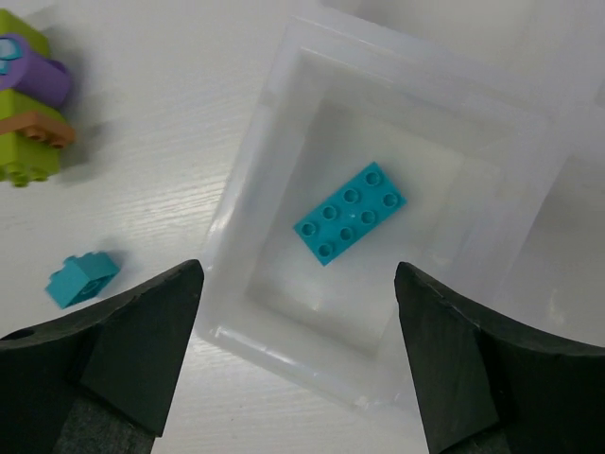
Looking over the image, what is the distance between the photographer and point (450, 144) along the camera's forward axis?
0.702 feet

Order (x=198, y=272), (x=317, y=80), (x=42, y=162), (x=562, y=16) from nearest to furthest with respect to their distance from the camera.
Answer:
(x=198, y=272), (x=317, y=80), (x=562, y=16), (x=42, y=162)

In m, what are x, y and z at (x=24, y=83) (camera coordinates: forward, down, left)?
(0.228, -0.088, 0.178)

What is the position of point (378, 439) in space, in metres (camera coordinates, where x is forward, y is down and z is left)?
(0.249, 0.145, -0.046)

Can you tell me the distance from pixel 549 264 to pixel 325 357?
0.147 meters

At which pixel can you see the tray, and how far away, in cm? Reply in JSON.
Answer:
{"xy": [256, 142], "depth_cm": 17.0}

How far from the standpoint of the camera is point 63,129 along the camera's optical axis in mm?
240

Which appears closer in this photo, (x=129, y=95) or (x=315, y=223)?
(x=315, y=223)

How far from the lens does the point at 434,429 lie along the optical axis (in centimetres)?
10.4

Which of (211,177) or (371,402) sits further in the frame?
(211,177)

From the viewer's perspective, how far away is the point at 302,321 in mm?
251

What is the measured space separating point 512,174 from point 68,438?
0.550ft

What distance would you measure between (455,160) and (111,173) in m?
0.235

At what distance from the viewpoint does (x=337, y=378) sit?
0.687 feet

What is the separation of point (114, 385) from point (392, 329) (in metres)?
0.171

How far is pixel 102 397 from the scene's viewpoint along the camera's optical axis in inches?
3.25

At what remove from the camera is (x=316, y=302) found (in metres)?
0.249

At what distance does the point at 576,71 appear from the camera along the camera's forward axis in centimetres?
14.6
